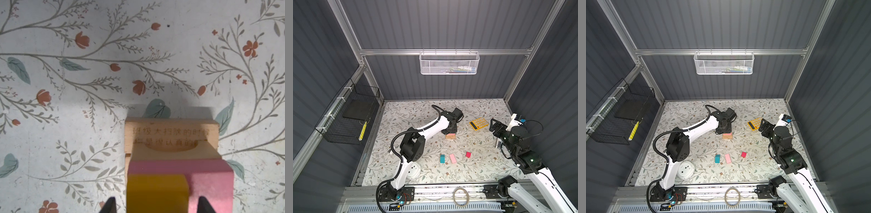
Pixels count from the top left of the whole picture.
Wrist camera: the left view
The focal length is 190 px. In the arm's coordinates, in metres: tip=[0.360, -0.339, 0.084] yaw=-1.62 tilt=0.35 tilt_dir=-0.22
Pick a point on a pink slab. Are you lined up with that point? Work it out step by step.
Pink slab: at (209, 188)
Where the gripper would land: (154, 209)
Gap right in the picture ≈ 0.032 m
Gap up in the picture ≈ 0.005 m
Picture right, in the arm's axes = (cos(yaw), sin(yaw)) = (cos(-1.62), sin(-1.62)) = (-0.049, -0.999)
Picture up, in the arm's axes = (-sin(yaw), cos(yaw)) = (0.999, -0.049)
Move = gap right · picture right + gap up · picture up = 0.032 · (-0.049, -0.999) + 0.005 · (0.999, -0.049) = (0.003, -0.032) m
Goal = tip + move = (0.360, -0.339) + (0.003, -0.032) = (0.363, -0.371) m
Length of the move = √(0.003² + (-0.032)²) = 0.032 m
Lined up (within 0.02 m)? 0.032 ≥ 0.02, so no
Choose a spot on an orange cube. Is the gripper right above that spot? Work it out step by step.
Orange cube: at (156, 211)
Where the gripper would land: (154, 209)
Gap right in the picture ≈ 0.001 m
Gap up in the picture ≈ 0.003 m
Picture right, in the arm's axes = (cos(yaw), sin(yaw)) = (cos(-1.62), sin(-1.62)) = (-0.049, -0.999)
Picture up, in the arm's axes = (-sin(yaw), cos(yaw)) = (0.999, -0.049)
Move = gap right · picture right + gap up · picture up = 0.001 · (-0.049, -0.999) + 0.003 · (0.999, -0.049) = (0.003, -0.001) m
Goal = tip + move = (0.360, -0.339) + (0.003, -0.001) = (0.363, -0.340) m
Length of the move = √(0.003² + (-0.001)²) = 0.003 m
Lined up (within 0.02 m)? 0.003 < 0.02, so yes
